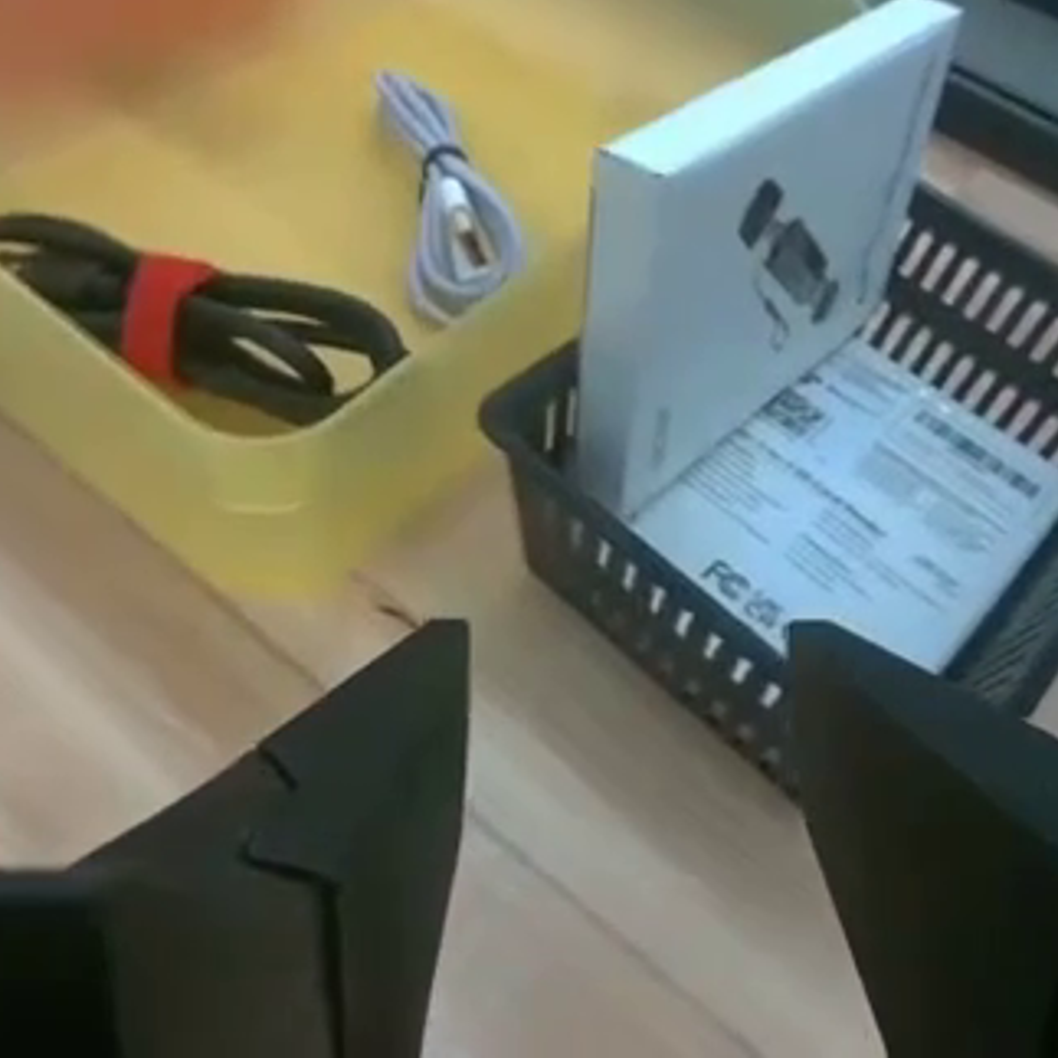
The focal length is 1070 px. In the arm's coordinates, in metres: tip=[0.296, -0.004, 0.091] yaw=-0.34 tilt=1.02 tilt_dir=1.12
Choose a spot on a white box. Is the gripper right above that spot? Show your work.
White box: at (758, 188)
Going straight down, the gripper lands at: (487, 940)
Offset right in the image ≈ 0.039 m
Offset up in the image ≈ 0.119 m
Image right, in the arm's axes = (cos(yaw), sin(yaw)) = (cos(-0.34), sin(-0.34)) = (0.943, -0.333)
Image up, in the arm's axes = (-sin(yaw), cos(yaw)) = (0.333, 0.943)
Move = offset right × image right + offset up × image up = 0.039 × (0.943, -0.333) + 0.119 × (0.333, 0.943) = (0.076, 0.099) m
Goal = tip + move = (0.296, -0.004) + (0.076, 0.099) = (0.372, 0.095) m
Distance to move = √(0.076² + 0.099²) = 0.125 m
Lined up (within 0.02 m)? 0.125 ≥ 0.02, so no
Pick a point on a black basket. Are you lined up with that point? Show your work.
Black basket: at (997, 325)
Going straight down, the gripper lands at: (487, 940)
Offset right in the image ≈ 0.130 m
Offset up in the image ≈ 0.152 m
Image right, in the arm's axes = (cos(yaw), sin(yaw)) = (cos(-0.34), sin(-0.34)) = (0.943, -0.333)
Image up, in the arm's axes = (-sin(yaw), cos(yaw)) = (0.333, 0.943)
Move = offset right × image right + offset up × image up = 0.130 × (0.943, -0.333) + 0.152 × (0.333, 0.943) = (0.173, 0.100) m
Goal = tip + move = (0.296, -0.004) + (0.173, 0.100) = (0.469, 0.096) m
Distance to move = √(0.173² + 0.100²) = 0.200 m
Lined up (within 0.02 m)? 0.200 ≥ 0.02, so no
